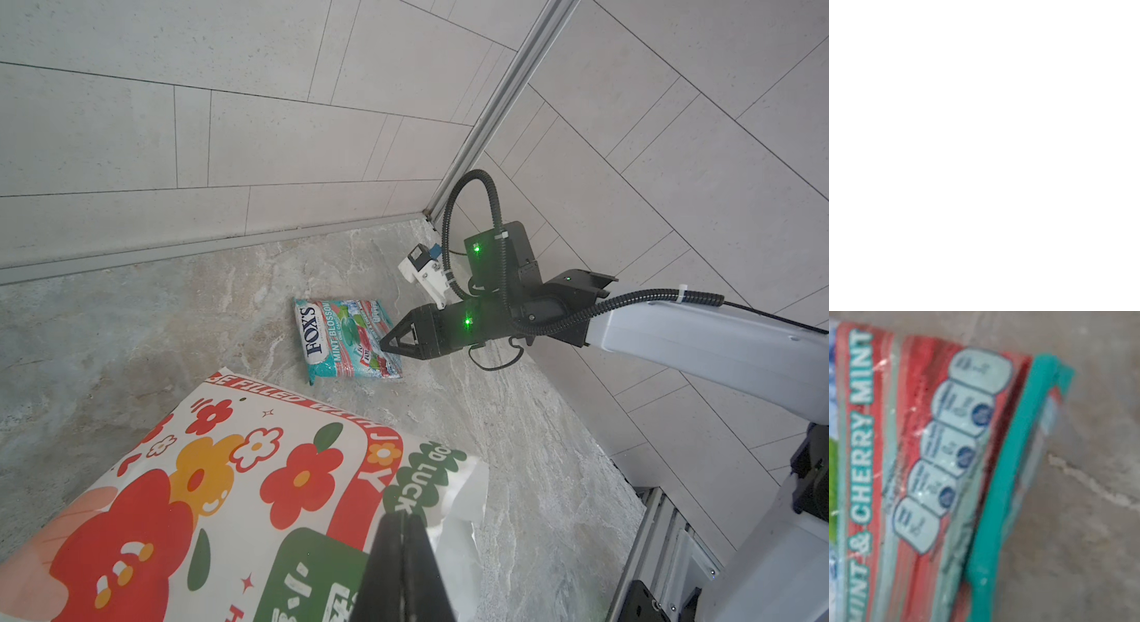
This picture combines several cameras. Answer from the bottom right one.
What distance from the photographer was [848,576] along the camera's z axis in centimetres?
9.0

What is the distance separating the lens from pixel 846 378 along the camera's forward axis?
94mm

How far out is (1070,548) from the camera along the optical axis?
0.110 m

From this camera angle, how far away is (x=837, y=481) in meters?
0.092

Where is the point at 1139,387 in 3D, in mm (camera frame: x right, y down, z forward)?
(33, -17, 108)

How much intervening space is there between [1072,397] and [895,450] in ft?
0.152

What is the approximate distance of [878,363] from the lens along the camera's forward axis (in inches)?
3.72

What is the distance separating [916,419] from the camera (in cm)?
9.0

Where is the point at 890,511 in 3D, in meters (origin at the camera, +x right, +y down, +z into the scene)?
(-0.021, 0.009, 0.088)

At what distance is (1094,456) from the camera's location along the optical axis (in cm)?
10.9

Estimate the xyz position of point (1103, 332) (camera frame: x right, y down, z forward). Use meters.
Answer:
(0.026, -0.029, 0.110)

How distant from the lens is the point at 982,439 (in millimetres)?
87

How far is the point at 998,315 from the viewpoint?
0.375 feet
